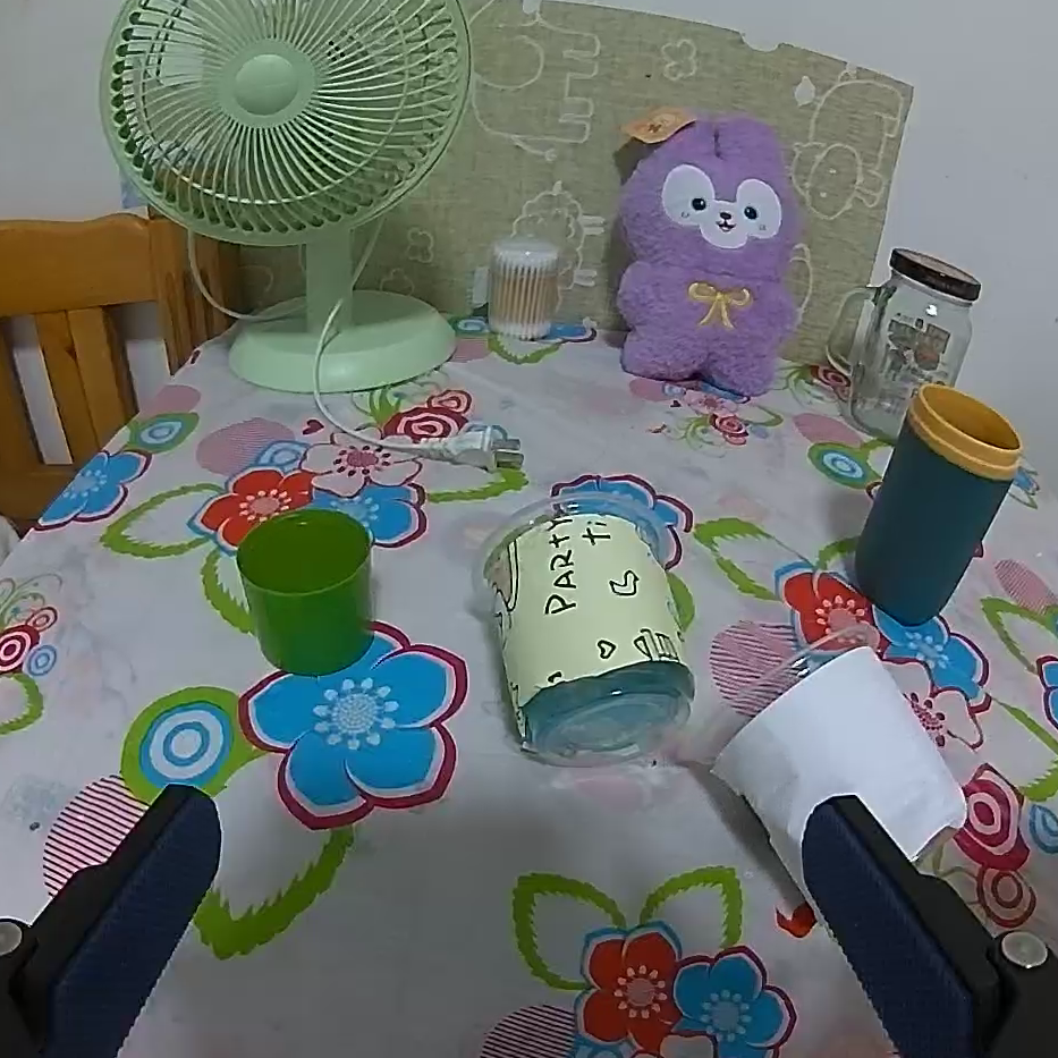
Q: The gripper is over the green cup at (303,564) and must go to the purple plush toy. Which way across the image should it move, left or right?
A: right
Q: In the camera's view, should the gripper head right or left to get from the green cup to the purple plush toy?
A: right
Q: If you could just squeeze the green cup through an opening, would the purple plush toy make it through that same opening?
A: no
Q: Suppose a life-size photo of the purple plush toy is scaled to the real-world size of the green cup. Does it get enlarged?
A: no
